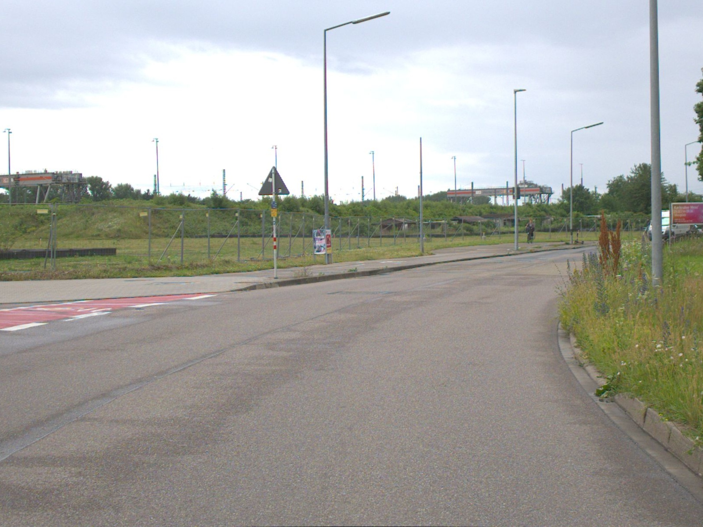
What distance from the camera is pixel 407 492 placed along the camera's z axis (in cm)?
803

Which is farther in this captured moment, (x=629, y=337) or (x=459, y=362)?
(x=459, y=362)

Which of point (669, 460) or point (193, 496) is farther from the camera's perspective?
point (669, 460)

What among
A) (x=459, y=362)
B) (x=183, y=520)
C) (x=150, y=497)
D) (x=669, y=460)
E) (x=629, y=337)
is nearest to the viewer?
(x=183, y=520)

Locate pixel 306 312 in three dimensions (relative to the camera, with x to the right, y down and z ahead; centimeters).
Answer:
(-69, 74, 2298)

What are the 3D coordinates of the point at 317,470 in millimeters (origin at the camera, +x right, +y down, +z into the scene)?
(-198, 1201, 8790)

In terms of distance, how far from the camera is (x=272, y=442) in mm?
9781

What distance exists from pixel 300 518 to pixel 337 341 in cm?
1057

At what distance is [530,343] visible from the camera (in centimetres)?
1764

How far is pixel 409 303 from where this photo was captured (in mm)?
25047

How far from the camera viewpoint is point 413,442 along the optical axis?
982cm

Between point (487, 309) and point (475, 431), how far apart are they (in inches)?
523

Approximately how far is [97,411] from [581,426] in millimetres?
3630

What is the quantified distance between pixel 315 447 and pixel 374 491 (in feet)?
5.17

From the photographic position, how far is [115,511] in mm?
7540

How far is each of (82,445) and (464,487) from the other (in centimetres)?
286

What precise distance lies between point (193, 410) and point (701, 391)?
149 inches

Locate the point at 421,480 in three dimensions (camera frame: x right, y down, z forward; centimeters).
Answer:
(40, 122, 853)

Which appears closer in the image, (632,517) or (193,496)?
(632,517)

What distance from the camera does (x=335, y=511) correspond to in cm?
751

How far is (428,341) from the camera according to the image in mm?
17734

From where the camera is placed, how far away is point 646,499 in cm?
791

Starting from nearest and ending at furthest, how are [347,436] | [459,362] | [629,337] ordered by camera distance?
[347,436] → [629,337] → [459,362]
